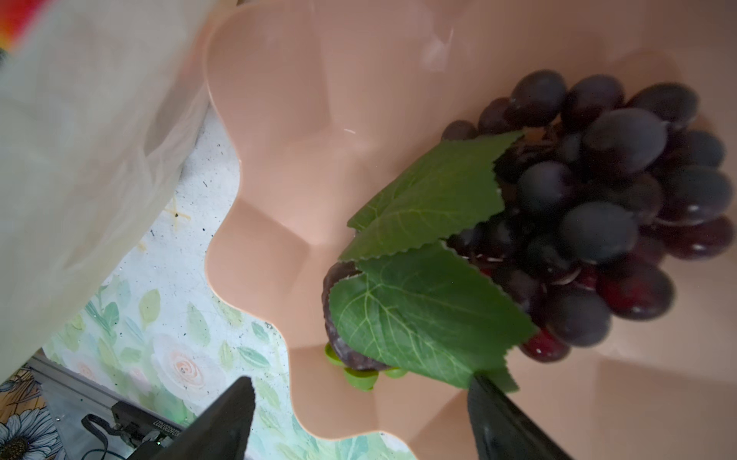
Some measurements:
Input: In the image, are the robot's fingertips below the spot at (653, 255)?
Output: yes
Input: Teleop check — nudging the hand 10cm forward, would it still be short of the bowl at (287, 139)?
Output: no
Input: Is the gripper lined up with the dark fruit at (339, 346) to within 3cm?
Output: yes
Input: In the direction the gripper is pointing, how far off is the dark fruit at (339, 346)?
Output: 28mm
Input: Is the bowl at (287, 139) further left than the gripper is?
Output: yes
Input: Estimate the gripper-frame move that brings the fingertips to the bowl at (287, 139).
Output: left by 34mm, up by 73mm, forward by 73mm
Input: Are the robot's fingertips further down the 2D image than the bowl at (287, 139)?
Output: yes
